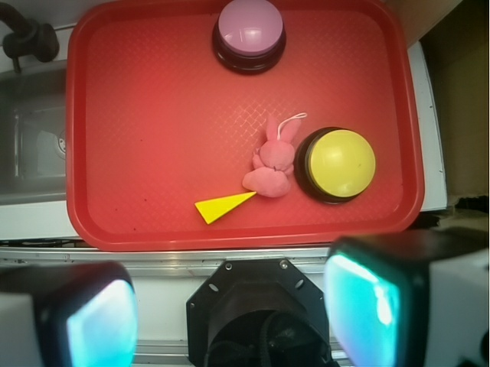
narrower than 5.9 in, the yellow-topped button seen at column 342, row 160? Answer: yes
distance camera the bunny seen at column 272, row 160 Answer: From the lens, the bunny seen at column 272, row 160 is about 25.7 cm away.
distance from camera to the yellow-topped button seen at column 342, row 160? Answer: The z-distance from the camera to the yellow-topped button seen at column 342, row 160 is 25.3 cm.
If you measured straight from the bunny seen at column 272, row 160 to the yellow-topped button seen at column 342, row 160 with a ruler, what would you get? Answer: The real-world distance between the bunny seen at column 272, row 160 and the yellow-topped button seen at column 342, row 160 is approximately 7.0 cm.
